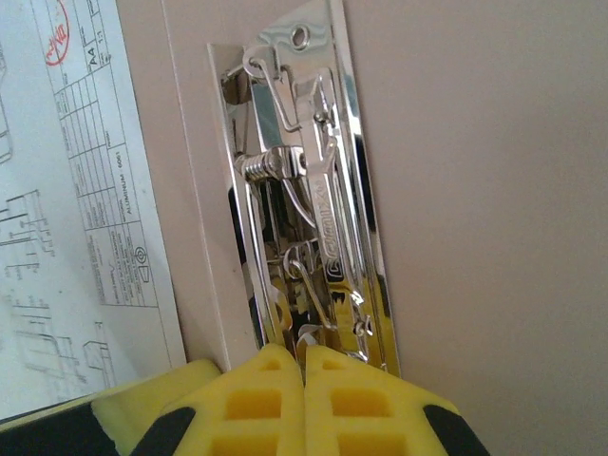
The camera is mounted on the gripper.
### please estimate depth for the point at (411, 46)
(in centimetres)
Close to 7.3 cm.

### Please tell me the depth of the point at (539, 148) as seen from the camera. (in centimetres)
About 6.5 cm from the camera.

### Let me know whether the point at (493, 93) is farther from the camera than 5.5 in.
no

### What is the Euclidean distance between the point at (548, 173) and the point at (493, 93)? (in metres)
They're about 0.017 m apart.

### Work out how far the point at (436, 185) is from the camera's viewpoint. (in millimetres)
It's 75 mm away.

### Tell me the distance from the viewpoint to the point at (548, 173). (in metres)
The depth is 0.065 m.

